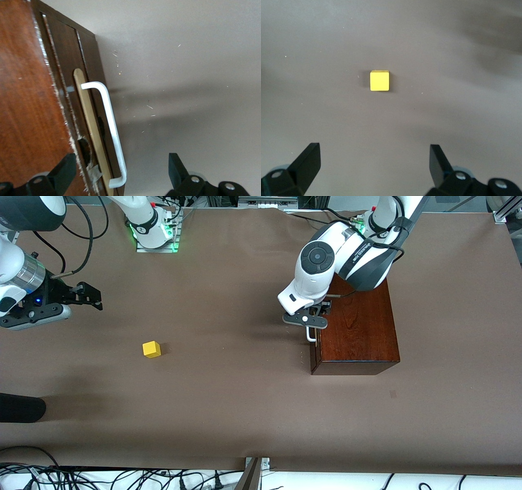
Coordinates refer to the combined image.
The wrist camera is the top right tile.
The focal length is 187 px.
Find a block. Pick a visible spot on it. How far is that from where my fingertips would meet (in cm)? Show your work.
Where the fingertips would meet: at (376, 148), depth ≈ 16.4 cm
Block: at (379, 80), depth ≈ 49.6 cm
Ahead = object depth - fingertip depth = 49.6 - 16.4 = 33.2 cm
Right of the fingertips ≈ -1.5 cm
Down from the fingertips ≈ -6.0 cm
Total distance = sqrt(ahead^2 + right^2 + down^2) = sqrt(33.2^2 + (-1.5)^2 + (-6.0)^2) = 33.8 cm
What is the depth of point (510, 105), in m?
0.547
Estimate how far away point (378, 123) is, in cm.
56.9
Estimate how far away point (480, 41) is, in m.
0.517
